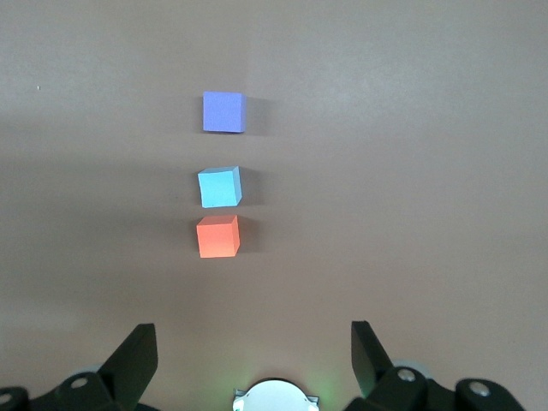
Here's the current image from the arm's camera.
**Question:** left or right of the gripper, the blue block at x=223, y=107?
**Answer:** left

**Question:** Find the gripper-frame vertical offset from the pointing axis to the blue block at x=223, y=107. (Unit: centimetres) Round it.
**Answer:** 17 up

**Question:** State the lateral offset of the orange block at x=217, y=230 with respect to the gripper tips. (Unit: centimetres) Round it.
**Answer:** 9 to the left

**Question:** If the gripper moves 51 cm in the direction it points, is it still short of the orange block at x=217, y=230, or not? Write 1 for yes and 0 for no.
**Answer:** 0

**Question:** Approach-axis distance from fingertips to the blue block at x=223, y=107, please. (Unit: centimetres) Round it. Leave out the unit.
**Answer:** 38

